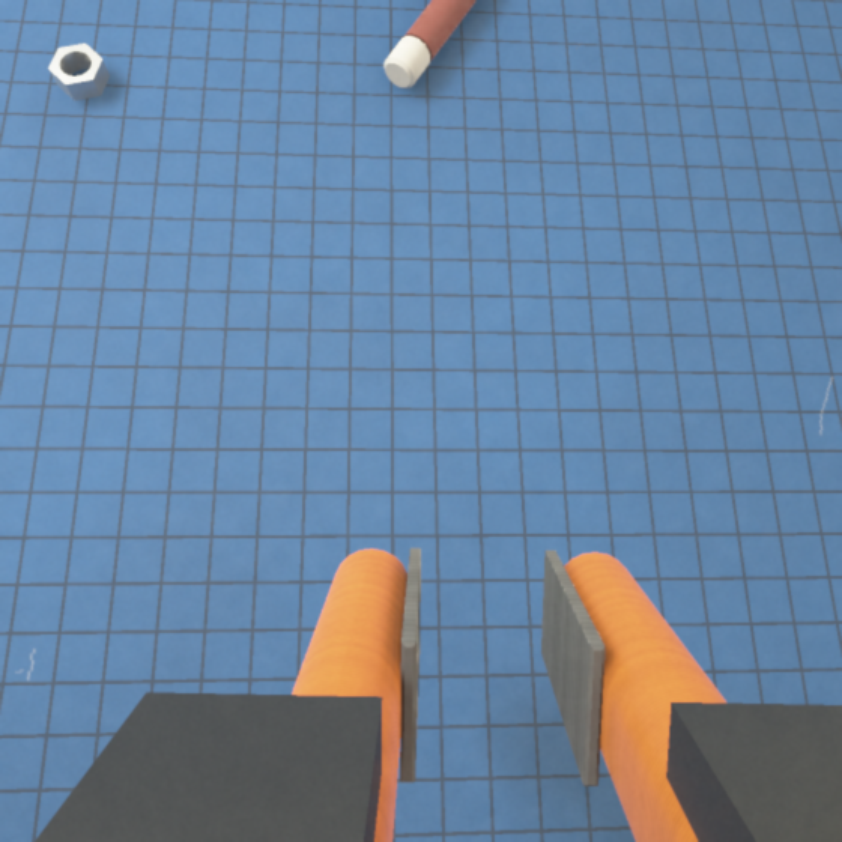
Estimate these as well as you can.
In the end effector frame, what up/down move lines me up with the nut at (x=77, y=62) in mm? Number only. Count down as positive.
-124
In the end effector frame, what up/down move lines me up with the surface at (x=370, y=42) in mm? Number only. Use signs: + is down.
-134
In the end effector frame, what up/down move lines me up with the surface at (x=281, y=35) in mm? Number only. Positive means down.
-136
